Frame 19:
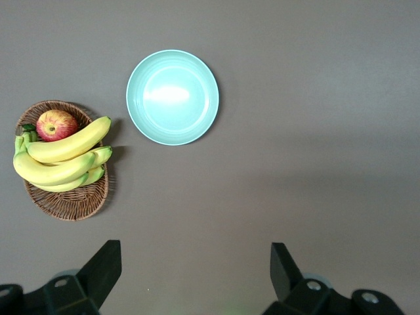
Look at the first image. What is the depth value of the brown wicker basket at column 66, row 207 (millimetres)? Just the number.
611
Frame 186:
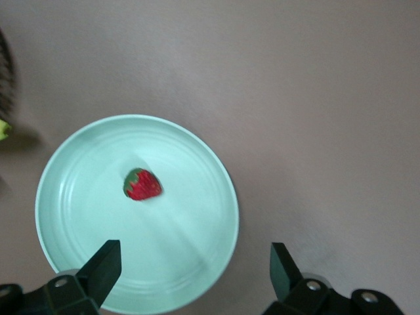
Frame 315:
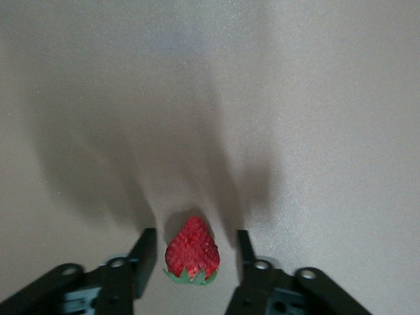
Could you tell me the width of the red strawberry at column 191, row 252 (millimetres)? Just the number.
29
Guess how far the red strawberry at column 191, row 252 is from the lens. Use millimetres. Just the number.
136
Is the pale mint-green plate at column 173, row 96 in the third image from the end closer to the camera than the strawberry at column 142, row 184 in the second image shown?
No.
